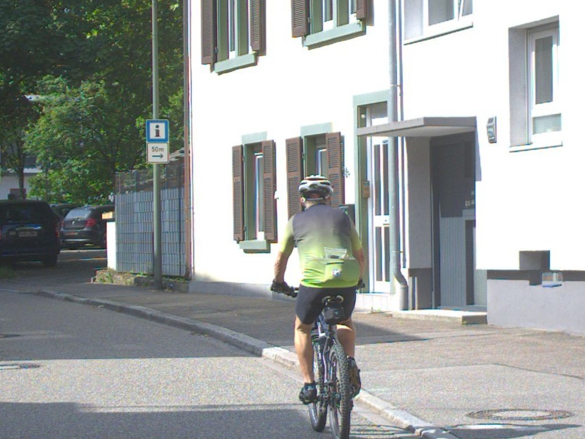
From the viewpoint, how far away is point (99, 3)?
153 ft

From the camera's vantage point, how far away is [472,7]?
2439 centimetres

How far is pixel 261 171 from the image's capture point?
105 feet

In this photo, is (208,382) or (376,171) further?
(376,171)

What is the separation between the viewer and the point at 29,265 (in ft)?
156

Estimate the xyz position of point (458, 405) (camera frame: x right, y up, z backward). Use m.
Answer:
(1.29, -1.43, -15.33)

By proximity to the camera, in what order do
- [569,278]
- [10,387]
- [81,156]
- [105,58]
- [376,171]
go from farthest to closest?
[81,156] → [105,58] → [376,171] → [569,278] → [10,387]

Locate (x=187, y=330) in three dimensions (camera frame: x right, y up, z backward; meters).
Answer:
(-1.36, -1.42, -25.45)

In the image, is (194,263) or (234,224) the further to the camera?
(194,263)

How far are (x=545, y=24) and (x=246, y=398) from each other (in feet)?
24.3

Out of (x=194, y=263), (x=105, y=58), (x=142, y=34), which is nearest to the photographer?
(x=194, y=263)

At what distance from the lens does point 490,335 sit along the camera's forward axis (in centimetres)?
2150

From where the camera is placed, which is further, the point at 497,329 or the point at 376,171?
the point at 376,171

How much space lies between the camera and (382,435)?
13602 millimetres

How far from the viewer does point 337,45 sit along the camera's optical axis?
28.5m

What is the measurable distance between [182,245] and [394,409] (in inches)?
881

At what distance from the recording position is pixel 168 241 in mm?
38301

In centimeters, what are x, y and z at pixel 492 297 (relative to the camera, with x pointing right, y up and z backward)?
(246, -95, -2429)

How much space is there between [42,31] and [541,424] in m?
31.5

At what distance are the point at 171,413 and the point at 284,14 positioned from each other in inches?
650

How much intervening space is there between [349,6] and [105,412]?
1367 centimetres

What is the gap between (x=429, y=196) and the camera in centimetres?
2539

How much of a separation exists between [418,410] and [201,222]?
21.2 m
